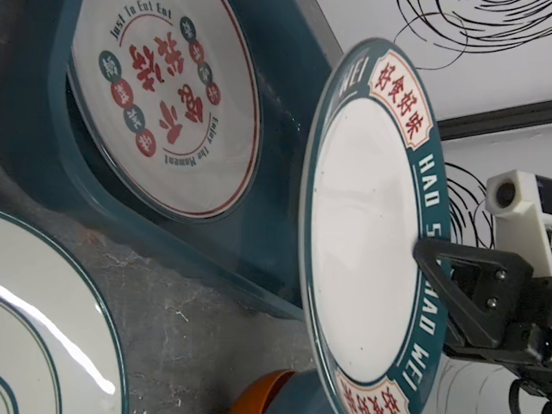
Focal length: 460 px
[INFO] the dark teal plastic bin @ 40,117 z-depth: 19 centimeters
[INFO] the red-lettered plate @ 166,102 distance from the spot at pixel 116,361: 17 centimeters
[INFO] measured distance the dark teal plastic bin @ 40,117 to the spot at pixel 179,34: 19 centimeters
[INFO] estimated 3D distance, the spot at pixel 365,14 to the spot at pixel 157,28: 49 centimeters
